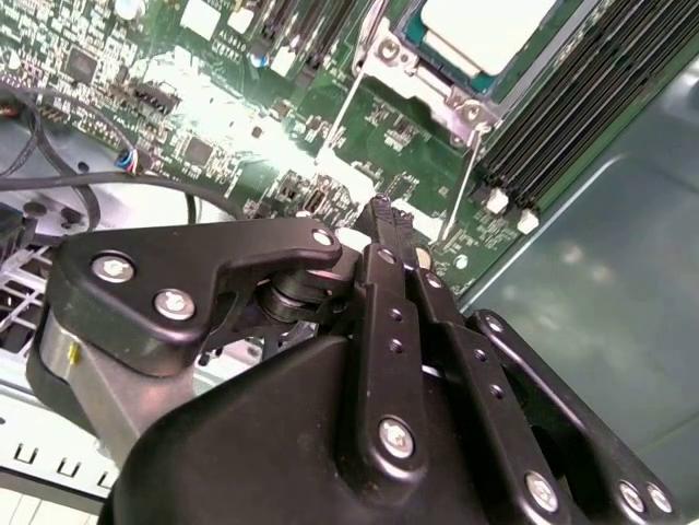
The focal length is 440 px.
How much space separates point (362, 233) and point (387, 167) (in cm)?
7.1

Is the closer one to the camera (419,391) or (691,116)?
(419,391)

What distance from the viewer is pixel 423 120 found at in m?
0.201

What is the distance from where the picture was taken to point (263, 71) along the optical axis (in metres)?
0.188

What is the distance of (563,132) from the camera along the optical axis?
0.661 feet

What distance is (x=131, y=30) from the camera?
0.179 m

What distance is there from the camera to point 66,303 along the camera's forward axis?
6.6 centimetres

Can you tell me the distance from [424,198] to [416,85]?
2.24 inches

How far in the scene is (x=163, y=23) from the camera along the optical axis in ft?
0.584

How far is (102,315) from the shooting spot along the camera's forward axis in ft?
0.212

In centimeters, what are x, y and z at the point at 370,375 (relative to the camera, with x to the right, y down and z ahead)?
(0.4, 1.9, 7.2)

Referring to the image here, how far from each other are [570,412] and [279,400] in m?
0.069

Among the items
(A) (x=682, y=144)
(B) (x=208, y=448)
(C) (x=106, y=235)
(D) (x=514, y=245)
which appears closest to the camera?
(B) (x=208, y=448)

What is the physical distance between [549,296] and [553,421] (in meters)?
0.111

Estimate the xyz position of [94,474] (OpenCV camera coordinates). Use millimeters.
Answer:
(-119, 100, 201)

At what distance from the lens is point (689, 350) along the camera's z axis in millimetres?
178

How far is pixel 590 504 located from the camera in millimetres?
81

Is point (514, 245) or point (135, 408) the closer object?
point (135, 408)

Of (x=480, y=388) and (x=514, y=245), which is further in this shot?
(x=514, y=245)

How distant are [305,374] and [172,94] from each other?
166 millimetres

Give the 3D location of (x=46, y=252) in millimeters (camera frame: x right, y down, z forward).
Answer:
(-154, -4, 220)

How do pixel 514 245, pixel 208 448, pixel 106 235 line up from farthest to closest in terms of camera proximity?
1. pixel 514 245
2. pixel 106 235
3. pixel 208 448

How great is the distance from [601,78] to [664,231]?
0.244 feet
